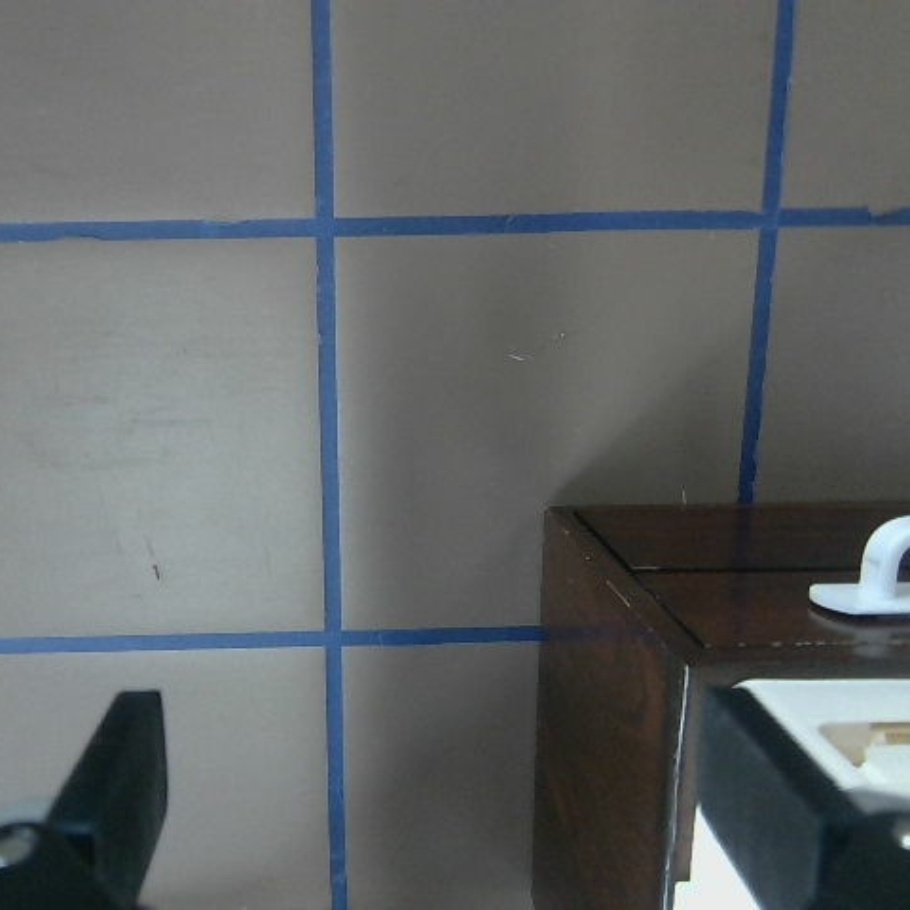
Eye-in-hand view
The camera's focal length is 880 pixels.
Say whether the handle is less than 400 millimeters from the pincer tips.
Yes.
